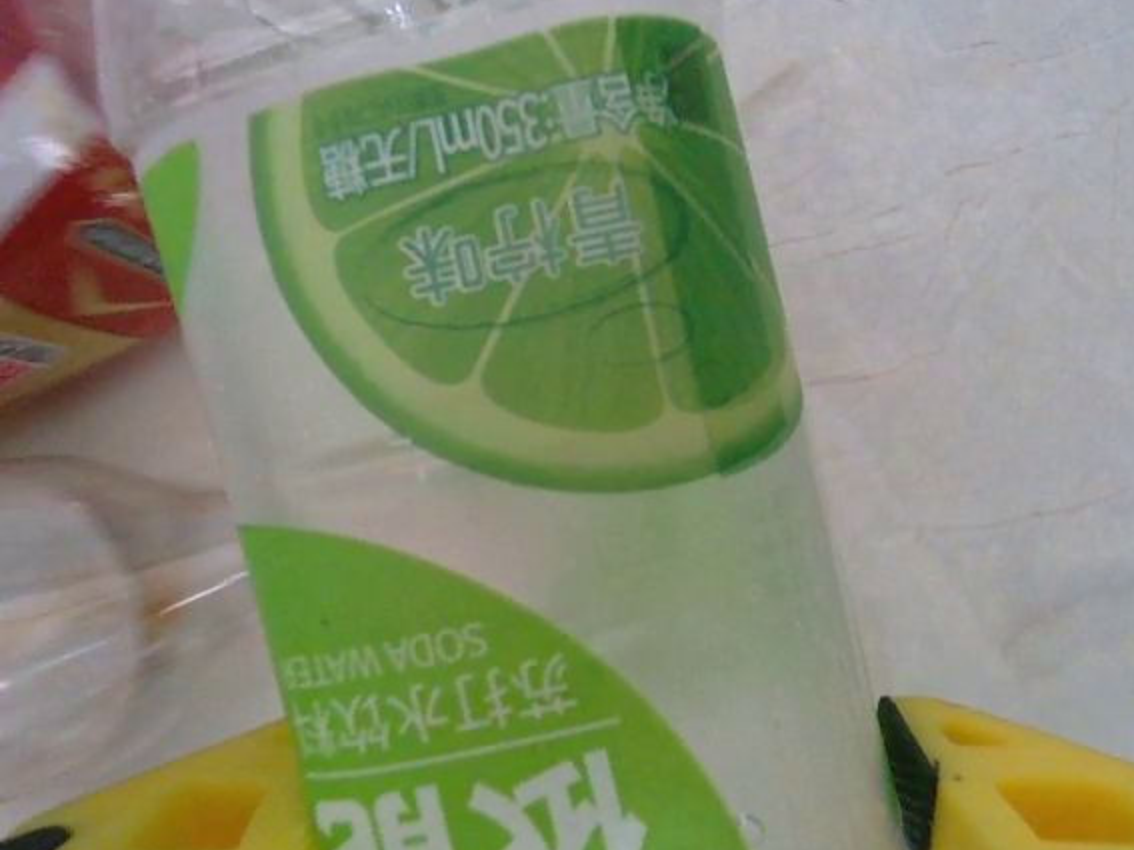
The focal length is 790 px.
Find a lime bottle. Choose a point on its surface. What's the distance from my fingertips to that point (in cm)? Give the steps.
Where the fingertips would meet: pixel (643, 741), depth ≈ 9.3 cm
Lime bottle: pixel (451, 197), depth ≈ 6.0 cm
Ahead = object depth − fingertip depth = 6.0 − 9.3 = -3.3 cm
Right of the fingertips ≈ -1.5 cm
Down from the fingertips ≈ -5.4 cm
Straight-line distance = √(ahead² + right² + down²) = √((-3.3)² + (-1.5)² + (-5.4)²) = 6.5 cm
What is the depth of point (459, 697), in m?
0.06
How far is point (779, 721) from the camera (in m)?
0.06
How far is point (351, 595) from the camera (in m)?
0.06
